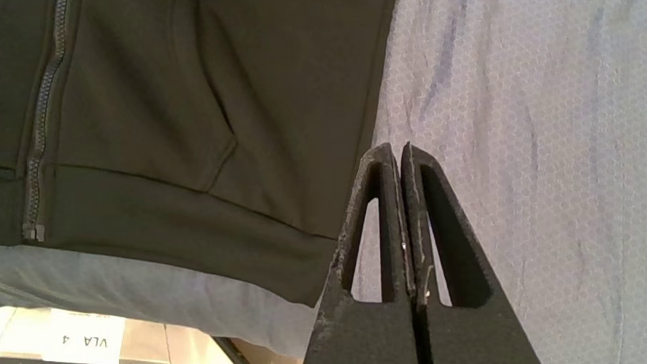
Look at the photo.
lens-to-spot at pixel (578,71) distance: 14.0in
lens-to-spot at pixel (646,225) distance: 13.1in
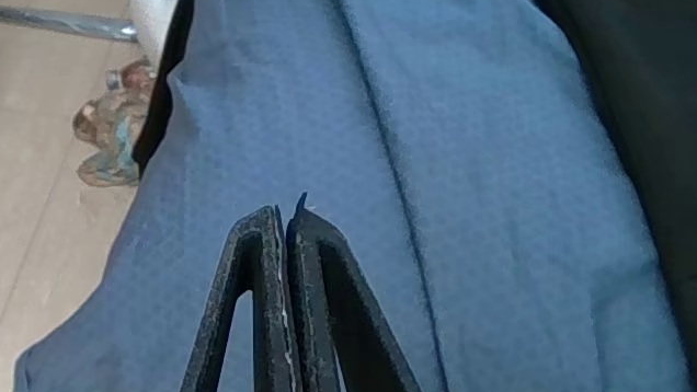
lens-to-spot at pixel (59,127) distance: 47.8in
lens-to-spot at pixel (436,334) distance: 13.6in
